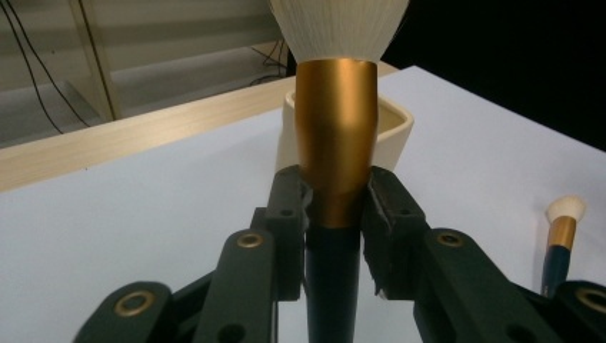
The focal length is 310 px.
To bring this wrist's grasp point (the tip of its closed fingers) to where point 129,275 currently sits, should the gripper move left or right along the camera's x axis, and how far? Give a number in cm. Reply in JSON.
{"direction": "left", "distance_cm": 13.5}

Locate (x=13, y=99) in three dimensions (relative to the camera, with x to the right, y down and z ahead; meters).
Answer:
(-1.024, -0.256, 1.089)

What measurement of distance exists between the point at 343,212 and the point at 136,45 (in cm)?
145.8

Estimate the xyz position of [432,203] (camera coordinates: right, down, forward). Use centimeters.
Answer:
(13.7, 3.4, 32.9)

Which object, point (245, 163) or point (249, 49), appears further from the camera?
point (249, 49)

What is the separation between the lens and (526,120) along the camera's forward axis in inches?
20.70

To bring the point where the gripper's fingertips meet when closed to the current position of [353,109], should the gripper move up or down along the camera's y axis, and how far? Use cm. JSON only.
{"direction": "up", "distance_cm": 2.3}

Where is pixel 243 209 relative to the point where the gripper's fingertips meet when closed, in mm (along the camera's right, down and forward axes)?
(-64, 27, 170)

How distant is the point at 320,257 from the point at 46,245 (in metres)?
0.243

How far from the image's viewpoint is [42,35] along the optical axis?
1.018 meters

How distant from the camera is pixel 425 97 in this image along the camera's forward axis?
529 mm

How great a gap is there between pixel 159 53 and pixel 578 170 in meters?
1.448

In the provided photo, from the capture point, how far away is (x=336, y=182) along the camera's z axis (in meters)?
0.077

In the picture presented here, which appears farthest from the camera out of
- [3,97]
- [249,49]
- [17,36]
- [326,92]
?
[249,49]

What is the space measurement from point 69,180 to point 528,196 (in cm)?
48.6

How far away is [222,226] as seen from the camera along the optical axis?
0.266 meters

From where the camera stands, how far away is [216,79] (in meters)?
1.747

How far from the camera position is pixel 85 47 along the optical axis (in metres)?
1.125

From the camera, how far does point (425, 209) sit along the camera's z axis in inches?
12.66

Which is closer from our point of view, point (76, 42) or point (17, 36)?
point (17, 36)

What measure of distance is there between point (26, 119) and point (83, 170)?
4.009 ft

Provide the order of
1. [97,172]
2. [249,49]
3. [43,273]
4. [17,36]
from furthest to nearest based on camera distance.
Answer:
[249,49]
[17,36]
[97,172]
[43,273]

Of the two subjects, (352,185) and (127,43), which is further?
(127,43)

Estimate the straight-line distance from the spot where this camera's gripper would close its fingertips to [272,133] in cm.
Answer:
27.5

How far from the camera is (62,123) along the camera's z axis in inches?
49.20

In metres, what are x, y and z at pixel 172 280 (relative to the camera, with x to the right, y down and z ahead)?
(-0.095, 0.079, 0.223)

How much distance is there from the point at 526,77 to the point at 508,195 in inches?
22.83
